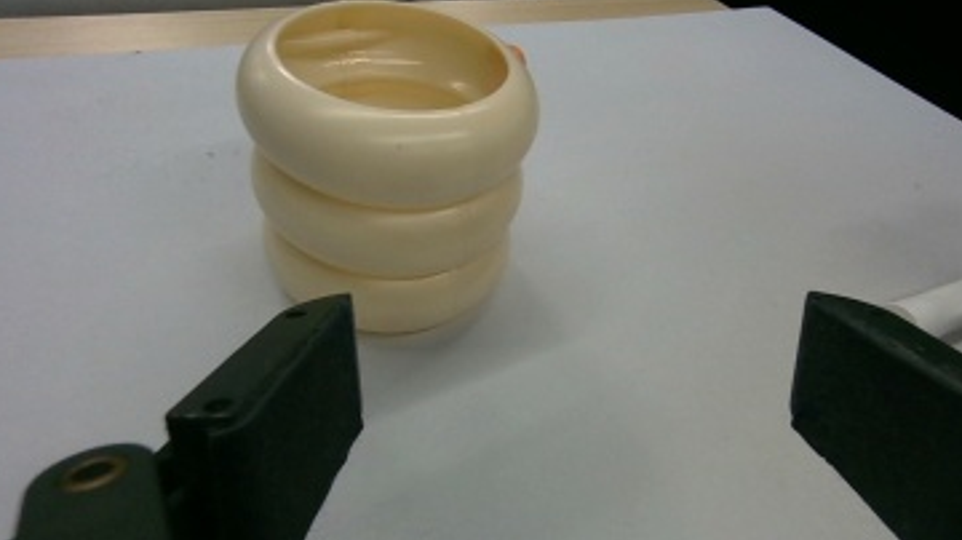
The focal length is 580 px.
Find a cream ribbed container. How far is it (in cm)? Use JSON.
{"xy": [388, 132], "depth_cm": 18.0}
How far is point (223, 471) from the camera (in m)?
0.063
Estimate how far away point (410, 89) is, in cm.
24.2
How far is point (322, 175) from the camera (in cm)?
18.6
